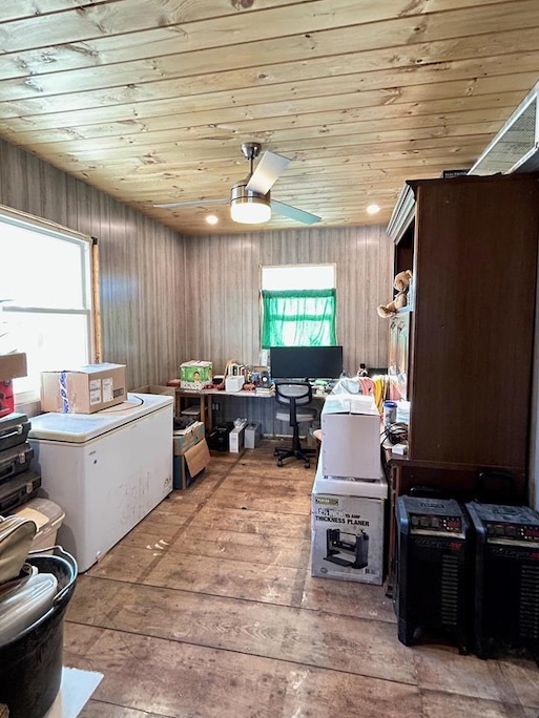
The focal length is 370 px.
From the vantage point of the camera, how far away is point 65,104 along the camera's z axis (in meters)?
1.89

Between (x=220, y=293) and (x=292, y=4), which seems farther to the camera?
(x=220, y=293)

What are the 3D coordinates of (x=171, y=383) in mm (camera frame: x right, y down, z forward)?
(-1147, 279, 4384)

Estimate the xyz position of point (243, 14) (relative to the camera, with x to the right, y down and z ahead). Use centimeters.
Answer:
(-10, -126, 130)

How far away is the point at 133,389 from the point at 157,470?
1.03 m

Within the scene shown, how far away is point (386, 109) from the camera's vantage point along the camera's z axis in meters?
1.91

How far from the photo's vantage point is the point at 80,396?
2.61 m

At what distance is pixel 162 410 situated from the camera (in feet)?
10.1

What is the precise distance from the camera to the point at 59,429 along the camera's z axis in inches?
90.1

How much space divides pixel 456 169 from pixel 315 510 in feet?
8.49

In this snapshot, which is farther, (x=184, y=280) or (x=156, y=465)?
(x=184, y=280)

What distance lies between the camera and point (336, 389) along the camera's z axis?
9.46 ft

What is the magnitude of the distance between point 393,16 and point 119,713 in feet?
9.29

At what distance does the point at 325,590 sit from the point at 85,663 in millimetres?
1216

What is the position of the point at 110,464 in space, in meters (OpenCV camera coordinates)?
(-1.04, 0.68, 2.47)

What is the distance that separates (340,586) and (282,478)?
1536 mm

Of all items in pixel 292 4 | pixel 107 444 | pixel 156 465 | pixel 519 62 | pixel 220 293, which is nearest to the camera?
pixel 292 4

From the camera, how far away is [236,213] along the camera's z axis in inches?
92.0

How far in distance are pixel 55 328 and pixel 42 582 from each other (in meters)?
2.45

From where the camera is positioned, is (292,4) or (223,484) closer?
(292,4)

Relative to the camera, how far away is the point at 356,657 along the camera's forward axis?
1.72 m

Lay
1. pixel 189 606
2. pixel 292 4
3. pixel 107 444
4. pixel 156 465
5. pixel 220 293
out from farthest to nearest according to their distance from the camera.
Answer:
pixel 220 293 > pixel 156 465 > pixel 107 444 > pixel 189 606 > pixel 292 4

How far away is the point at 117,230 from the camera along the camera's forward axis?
11.2 feet
